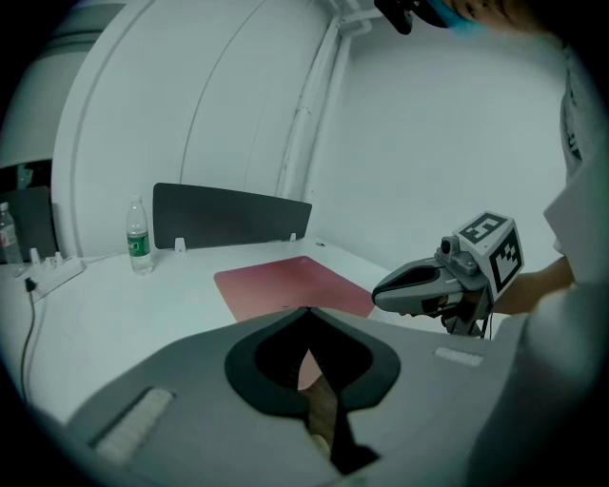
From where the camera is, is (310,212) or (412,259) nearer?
(412,259)

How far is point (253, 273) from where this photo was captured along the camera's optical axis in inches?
18.48

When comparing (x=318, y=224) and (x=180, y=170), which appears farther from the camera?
(x=318, y=224)

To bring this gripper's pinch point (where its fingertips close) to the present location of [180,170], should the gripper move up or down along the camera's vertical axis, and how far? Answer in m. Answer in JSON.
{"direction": "up", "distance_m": 0.335}

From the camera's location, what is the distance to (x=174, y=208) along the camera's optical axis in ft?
1.265

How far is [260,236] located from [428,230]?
92.0 centimetres

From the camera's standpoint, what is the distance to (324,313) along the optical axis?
9.6 cm

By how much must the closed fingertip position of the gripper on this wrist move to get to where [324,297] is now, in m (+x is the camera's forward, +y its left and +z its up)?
(0.329, -0.051, -0.126)

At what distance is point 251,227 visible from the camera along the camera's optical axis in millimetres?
653

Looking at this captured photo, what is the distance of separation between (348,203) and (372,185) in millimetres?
198

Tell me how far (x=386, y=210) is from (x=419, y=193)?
0.215 m

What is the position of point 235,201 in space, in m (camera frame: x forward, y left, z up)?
(0.546, 0.292, 0.166)

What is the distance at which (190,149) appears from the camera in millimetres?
426

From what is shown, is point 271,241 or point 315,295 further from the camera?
point 271,241

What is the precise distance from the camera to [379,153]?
2.554ft

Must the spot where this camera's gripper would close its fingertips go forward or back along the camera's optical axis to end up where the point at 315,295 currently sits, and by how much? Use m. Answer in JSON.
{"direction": "forward", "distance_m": 0.329}

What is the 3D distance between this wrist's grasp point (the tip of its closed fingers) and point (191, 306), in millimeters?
332

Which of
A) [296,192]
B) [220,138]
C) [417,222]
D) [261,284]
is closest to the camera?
[261,284]

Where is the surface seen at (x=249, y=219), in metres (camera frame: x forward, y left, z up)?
(0.628, 0.259, 0.101)

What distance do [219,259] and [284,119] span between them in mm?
805

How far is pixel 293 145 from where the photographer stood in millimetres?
693

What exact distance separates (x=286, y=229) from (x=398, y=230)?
0.661 meters

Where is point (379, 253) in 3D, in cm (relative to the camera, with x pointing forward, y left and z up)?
(85.1, -46.1, -7.8)

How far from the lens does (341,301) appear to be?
1.431 feet

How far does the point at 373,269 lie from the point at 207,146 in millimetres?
1024

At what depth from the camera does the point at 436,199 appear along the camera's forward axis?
61.5 centimetres

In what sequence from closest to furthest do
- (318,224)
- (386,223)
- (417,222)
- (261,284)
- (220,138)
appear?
1. (261,284)
2. (220,138)
3. (417,222)
4. (386,223)
5. (318,224)
